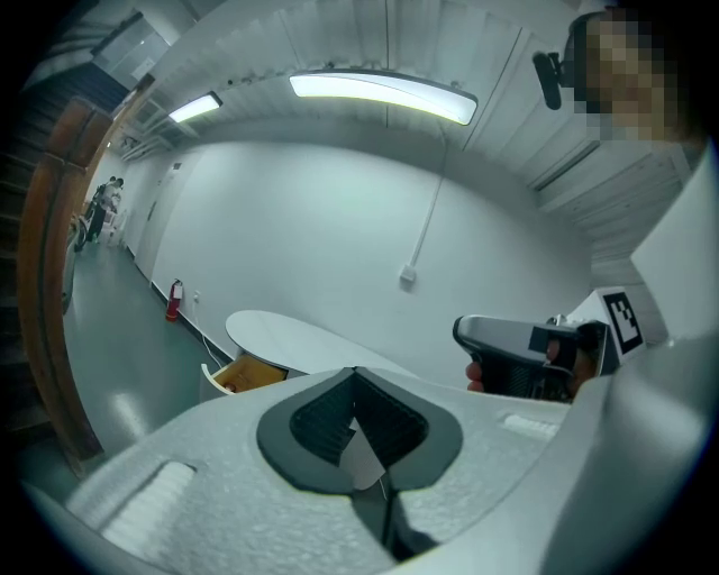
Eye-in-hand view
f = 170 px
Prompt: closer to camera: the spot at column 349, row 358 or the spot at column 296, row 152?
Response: Pretty sure it's the spot at column 349, row 358.

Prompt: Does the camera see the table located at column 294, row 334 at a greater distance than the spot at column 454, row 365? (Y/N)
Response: N

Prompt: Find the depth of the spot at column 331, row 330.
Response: Estimated at 45.6 in.

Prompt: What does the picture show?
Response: A fisheye view past dark gripper fingers shows a white-walled room with a white table, an open drawer, a red fire extinguisher, a second hand-held device at right and people in the distance.

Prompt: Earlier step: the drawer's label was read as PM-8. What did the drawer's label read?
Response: The drawer's label read PM-8.

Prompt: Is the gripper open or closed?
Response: The gripper's fingertips are touching, so it looks closed.

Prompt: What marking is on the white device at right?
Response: A black-and-white square marker

